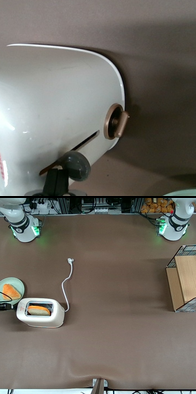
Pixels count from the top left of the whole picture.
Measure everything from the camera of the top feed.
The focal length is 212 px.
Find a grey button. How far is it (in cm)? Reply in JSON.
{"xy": [76, 166], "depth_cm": 15.1}
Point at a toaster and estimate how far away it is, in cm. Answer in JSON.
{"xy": [33, 98], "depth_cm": 15.0}
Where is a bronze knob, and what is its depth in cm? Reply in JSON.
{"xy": [117, 121], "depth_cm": 22.3}
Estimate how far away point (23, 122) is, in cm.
14.2
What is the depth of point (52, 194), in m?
0.12
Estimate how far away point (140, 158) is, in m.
0.27
